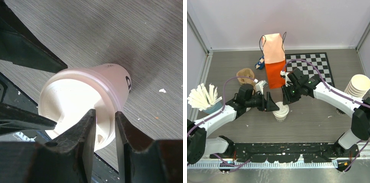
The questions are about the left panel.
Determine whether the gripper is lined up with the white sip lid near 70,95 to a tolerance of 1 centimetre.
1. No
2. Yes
1
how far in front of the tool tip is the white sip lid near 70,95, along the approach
0.6 inches
